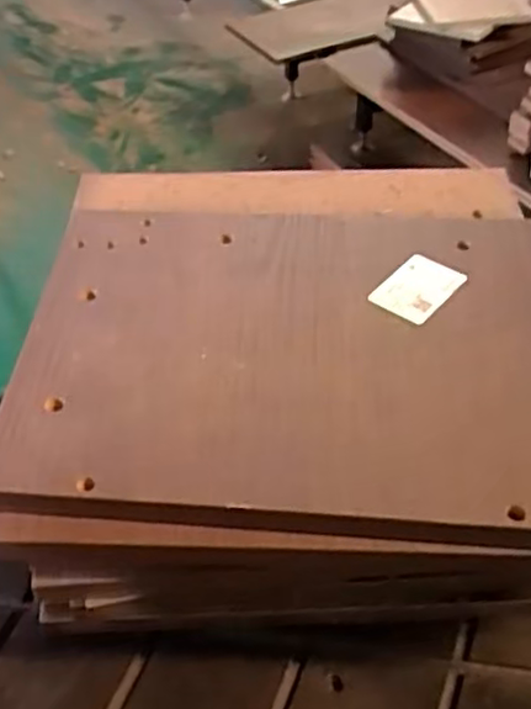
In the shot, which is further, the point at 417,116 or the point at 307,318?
the point at 417,116

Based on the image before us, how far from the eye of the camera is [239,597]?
495 millimetres

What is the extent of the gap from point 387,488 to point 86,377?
190 mm

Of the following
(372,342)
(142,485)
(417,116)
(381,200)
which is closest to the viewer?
(142,485)

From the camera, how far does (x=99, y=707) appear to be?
1.607 feet

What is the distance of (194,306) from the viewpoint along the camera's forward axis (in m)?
0.531

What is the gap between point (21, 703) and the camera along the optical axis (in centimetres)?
48.8

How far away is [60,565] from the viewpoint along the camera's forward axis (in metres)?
0.446

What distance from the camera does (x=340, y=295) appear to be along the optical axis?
543 millimetres

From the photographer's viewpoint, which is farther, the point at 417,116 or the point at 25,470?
the point at 417,116

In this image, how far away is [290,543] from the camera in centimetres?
43.4

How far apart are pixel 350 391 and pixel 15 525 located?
0.660ft

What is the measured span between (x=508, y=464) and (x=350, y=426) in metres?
0.082

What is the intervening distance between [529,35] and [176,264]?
1940 millimetres

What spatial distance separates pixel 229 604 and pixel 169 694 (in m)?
0.065

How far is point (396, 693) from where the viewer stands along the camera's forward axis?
50.6 cm

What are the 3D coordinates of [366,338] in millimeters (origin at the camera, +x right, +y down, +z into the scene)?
(62, -10, 515)

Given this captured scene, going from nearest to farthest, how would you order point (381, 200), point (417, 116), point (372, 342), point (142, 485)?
point (142, 485), point (372, 342), point (381, 200), point (417, 116)

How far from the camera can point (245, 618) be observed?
0.523 metres

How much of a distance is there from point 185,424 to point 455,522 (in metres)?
0.150

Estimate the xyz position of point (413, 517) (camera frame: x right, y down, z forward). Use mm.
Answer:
(73, 81, 421)

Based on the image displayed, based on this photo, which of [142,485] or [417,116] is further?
[417,116]

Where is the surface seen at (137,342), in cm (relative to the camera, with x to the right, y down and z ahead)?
(-8.1, -0.8, 50.9)
